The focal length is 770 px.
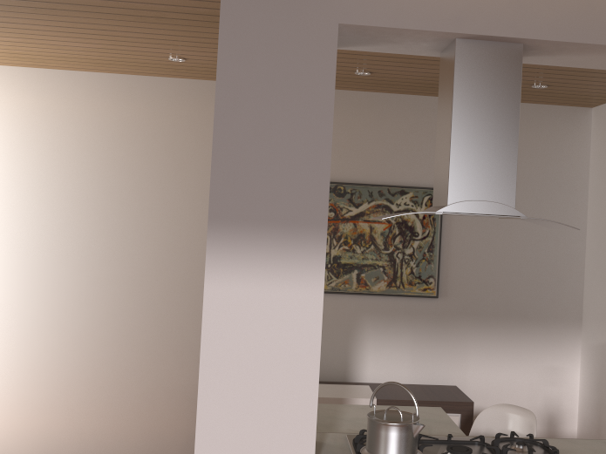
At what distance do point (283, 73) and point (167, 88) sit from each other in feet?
10.1

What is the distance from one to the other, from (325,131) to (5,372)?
3.81 metres

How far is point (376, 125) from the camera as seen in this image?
18.3ft

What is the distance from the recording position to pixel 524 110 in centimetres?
561

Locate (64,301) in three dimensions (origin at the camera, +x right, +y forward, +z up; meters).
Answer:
(-1.65, 5.50, -0.52)

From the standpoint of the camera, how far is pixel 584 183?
18.5 ft

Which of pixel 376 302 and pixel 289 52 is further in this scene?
pixel 376 302

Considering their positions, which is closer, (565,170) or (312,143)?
(312,143)

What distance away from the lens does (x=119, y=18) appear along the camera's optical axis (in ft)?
12.7

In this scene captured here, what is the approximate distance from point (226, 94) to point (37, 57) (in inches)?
115

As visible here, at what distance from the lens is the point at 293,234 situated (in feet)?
8.58

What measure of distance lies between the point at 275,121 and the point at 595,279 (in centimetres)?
366

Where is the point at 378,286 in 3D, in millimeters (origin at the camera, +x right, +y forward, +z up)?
(549, 5570, -427)

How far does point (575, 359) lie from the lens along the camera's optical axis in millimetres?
5652

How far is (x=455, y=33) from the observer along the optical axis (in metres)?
2.64

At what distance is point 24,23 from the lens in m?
4.12

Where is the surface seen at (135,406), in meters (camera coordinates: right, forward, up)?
(-1.16, 5.53, -1.25)

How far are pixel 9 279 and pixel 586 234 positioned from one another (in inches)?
163

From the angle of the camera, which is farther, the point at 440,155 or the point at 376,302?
the point at 376,302

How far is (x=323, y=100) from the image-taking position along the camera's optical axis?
8.57 feet

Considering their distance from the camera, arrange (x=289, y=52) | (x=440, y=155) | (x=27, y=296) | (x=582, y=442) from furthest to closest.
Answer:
(x=27, y=296), (x=582, y=442), (x=440, y=155), (x=289, y=52)

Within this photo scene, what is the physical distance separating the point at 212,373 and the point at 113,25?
2.19 m

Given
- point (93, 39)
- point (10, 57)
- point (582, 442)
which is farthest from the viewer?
point (10, 57)
